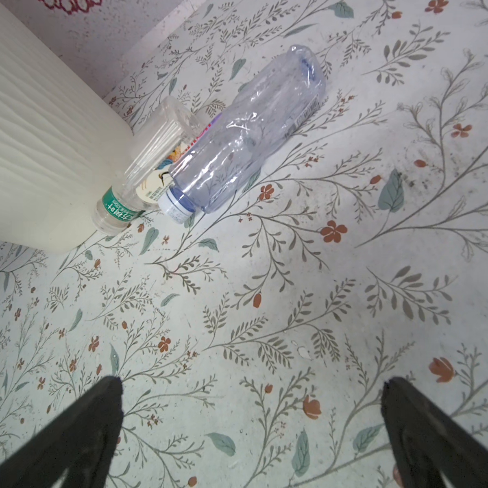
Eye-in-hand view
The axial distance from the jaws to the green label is 0.225 metres.
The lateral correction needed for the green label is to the left.
